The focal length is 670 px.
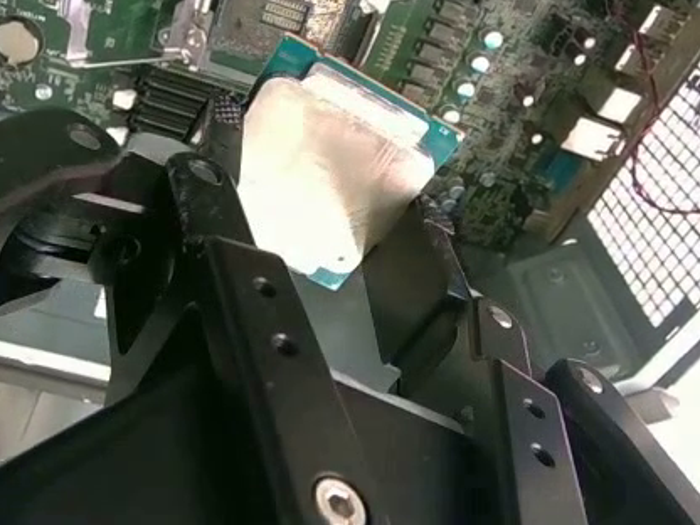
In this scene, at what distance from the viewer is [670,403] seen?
0.848ft

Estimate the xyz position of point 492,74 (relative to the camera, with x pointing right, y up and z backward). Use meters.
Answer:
(0.067, 0.089, -0.319)

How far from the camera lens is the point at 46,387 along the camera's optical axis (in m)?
0.218

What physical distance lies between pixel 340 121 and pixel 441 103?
0.201 m

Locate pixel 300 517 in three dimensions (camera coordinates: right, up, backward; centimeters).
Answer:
(-0.4, -2.2, -6.0)

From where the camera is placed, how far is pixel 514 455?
8.5 cm

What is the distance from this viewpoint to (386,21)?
0.298 meters

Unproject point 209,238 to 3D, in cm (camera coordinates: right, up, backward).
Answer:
(-1.9, 0.3, -9.1)

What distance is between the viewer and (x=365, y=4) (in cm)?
29.0

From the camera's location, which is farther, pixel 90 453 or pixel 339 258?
pixel 339 258

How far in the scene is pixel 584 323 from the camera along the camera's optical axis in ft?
0.955

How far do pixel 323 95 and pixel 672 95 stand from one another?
0.217m

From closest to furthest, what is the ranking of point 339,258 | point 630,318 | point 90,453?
point 90,453 → point 339,258 → point 630,318

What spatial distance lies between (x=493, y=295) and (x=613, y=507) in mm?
233

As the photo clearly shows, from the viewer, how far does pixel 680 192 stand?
0.909ft

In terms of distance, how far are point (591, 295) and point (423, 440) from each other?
23.2 cm

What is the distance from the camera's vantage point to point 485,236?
1.248 ft

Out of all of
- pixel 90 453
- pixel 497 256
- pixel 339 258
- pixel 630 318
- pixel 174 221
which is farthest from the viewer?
pixel 497 256

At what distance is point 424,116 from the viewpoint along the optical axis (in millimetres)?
141

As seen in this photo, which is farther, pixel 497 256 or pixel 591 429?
pixel 497 256

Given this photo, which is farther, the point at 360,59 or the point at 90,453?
the point at 360,59

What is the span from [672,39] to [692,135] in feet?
0.163

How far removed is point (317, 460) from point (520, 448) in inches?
1.26
